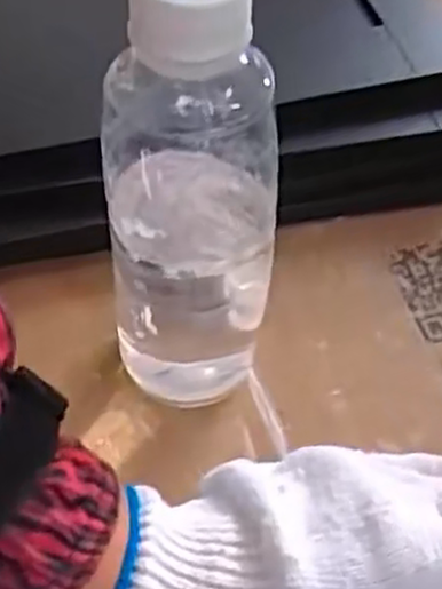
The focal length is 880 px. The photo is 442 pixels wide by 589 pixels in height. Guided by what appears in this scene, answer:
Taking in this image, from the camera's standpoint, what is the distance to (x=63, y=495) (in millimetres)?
259

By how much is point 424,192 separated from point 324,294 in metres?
0.075

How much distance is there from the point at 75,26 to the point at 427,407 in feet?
1.063

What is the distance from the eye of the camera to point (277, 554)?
0.263m

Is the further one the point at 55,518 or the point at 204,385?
the point at 204,385

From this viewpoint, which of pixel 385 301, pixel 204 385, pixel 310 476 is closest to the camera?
pixel 310 476

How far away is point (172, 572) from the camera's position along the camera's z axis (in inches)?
10.53

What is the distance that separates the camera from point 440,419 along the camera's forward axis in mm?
358

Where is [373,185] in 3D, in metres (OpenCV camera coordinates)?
(0.070, -0.050, 0.402)

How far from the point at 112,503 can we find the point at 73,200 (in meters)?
0.156

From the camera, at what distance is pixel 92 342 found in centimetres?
37.4

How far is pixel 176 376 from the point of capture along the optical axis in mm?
351

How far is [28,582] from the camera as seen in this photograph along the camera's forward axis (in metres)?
0.256

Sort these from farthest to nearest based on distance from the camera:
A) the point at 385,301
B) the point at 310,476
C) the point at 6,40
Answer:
the point at 6,40 → the point at 385,301 → the point at 310,476

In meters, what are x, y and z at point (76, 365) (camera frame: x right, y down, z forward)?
(-0.061, 0.029, 0.370)

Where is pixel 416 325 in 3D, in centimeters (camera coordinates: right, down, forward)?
(8.4, 1.3, 38.1)

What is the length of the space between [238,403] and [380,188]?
0.404 feet

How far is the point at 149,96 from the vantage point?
0.268 meters

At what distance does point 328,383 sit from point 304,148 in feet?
0.346

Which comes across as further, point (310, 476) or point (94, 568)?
point (310, 476)

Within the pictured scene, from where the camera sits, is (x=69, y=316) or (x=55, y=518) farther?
(x=69, y=316)

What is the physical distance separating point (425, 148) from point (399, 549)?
199 millimetres

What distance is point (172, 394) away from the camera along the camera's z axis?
0.354 meters
